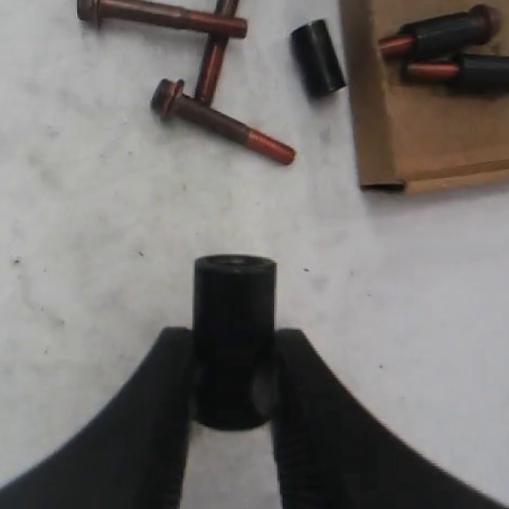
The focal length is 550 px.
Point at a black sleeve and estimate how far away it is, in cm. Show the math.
Position in the image: (233, 297)
Endpoints: (232, 430), (235, 255)
Size in the image = sqrt((235 - 232)^2 + (430 - 255)^2) = 175 px
Actual size ≈ 3.5 cm
Depth = focal length * actual size / size in the image = 550 * 3.5 / 175 = 11.0 cm
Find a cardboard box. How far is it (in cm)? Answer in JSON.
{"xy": [459, 129], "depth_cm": 29.7}
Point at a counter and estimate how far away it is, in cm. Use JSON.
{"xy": [24, 253], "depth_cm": 24.4}
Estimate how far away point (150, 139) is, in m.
0.256
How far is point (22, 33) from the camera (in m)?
0.239
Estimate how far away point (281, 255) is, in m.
0.276
